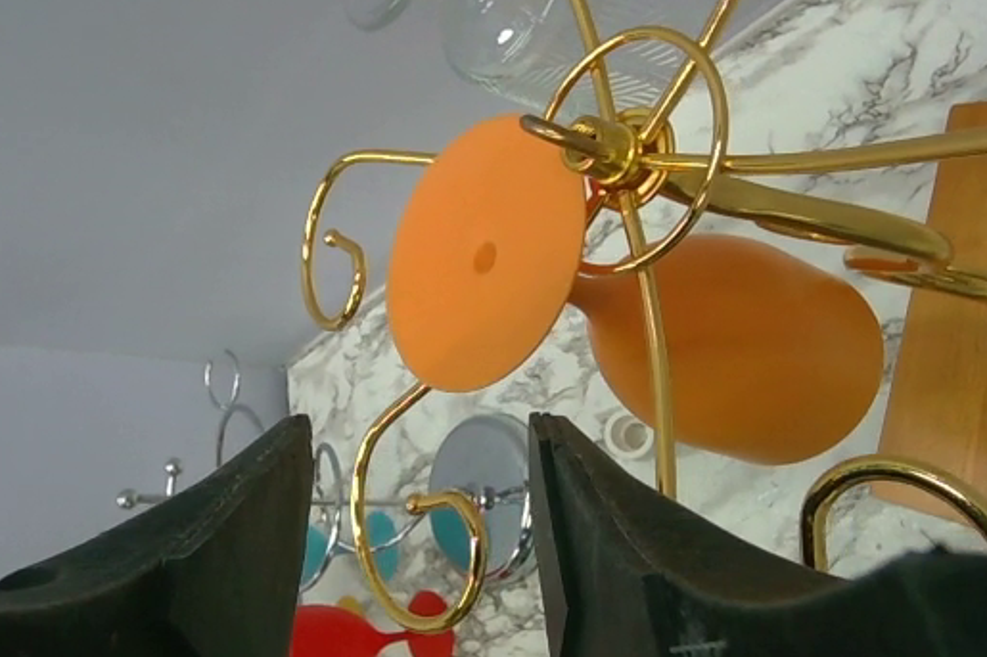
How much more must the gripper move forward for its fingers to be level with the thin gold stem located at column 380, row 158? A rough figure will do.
11 cm in the pointing direction.

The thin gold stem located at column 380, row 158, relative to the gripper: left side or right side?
Left, judging by the image.

